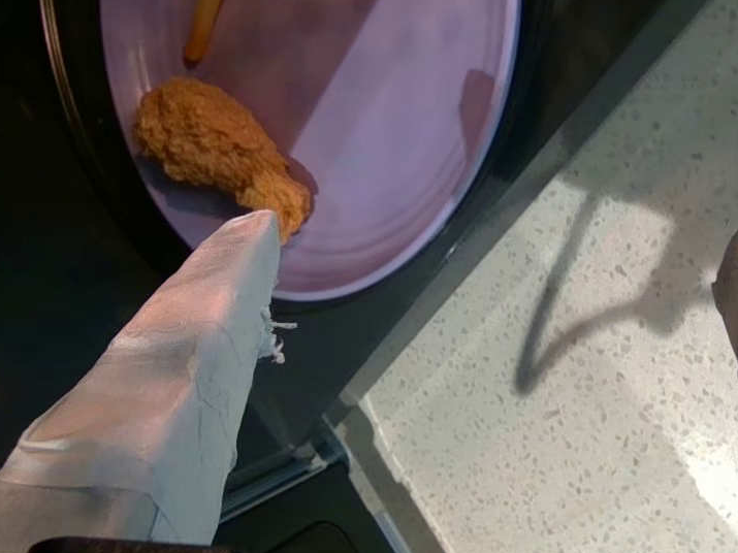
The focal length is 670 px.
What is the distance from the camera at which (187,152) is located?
25.9cm

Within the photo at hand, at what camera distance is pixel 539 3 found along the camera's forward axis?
0.202 m

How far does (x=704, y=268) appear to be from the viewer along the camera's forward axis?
23.5cm

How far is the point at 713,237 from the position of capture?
0.231 meters
